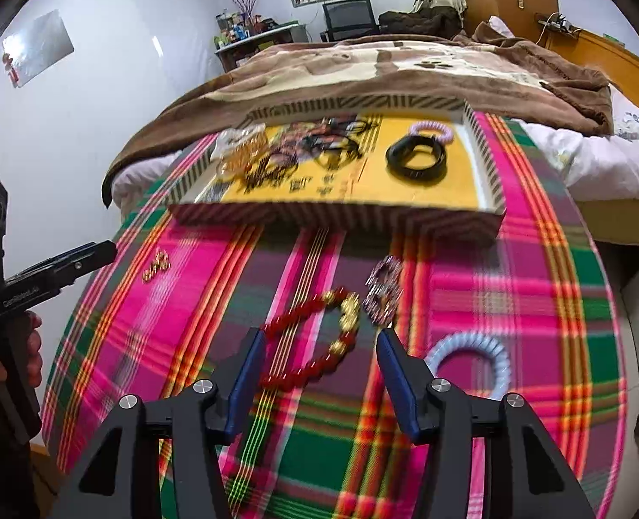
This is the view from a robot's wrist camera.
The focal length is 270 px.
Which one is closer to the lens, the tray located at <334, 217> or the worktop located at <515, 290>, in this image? The worktop.
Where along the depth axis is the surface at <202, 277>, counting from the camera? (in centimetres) About 21.7 cm.
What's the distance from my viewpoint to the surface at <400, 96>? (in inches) About 11.7 in.
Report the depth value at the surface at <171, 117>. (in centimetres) About 62.1 cm.
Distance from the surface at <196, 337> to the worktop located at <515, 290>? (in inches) About 9.3 in.
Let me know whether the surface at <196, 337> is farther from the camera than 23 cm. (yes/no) No.
